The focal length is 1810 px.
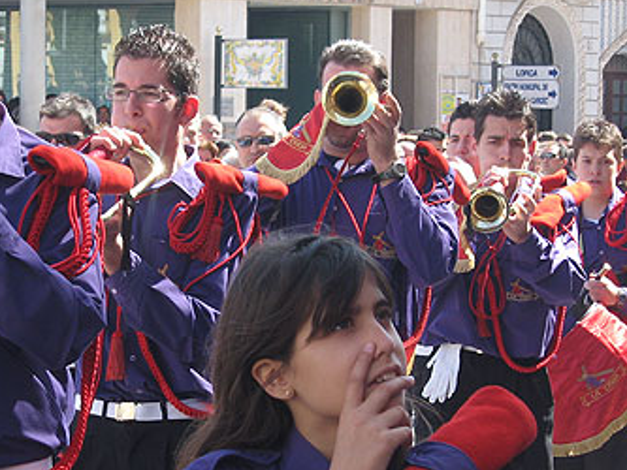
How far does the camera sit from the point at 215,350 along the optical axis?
3.15 meters

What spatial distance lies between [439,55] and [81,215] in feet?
87.7

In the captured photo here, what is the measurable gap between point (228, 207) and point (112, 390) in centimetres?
69

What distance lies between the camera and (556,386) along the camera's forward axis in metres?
7.88

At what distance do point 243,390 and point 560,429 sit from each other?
16.5 feet

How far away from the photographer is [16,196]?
13.5 ft

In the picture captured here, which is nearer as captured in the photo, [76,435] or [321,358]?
[321,358]

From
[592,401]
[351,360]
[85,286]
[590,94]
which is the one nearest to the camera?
[351,360]

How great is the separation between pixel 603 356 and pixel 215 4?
20133 mm

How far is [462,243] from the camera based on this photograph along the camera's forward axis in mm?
6729

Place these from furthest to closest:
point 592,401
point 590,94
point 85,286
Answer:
point 590,94, point 592,401, point 85,286

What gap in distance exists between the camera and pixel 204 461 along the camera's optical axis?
300 centimetres

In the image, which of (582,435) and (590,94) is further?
(590,94)

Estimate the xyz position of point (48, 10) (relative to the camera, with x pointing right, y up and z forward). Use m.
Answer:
(-4.08, 3.46, 27.73)

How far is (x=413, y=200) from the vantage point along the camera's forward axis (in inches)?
243

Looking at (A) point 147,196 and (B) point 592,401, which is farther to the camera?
(B) point 592,401

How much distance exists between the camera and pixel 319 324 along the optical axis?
118 inches

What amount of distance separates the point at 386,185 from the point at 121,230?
150cm

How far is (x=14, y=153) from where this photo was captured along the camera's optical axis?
4149 millimetres

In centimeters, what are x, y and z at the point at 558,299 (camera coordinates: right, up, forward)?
(91, -24, 681)

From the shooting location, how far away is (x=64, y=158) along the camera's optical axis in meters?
4.10

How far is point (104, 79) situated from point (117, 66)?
879 inches

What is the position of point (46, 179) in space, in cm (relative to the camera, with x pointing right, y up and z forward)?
(-61, 13, 412)
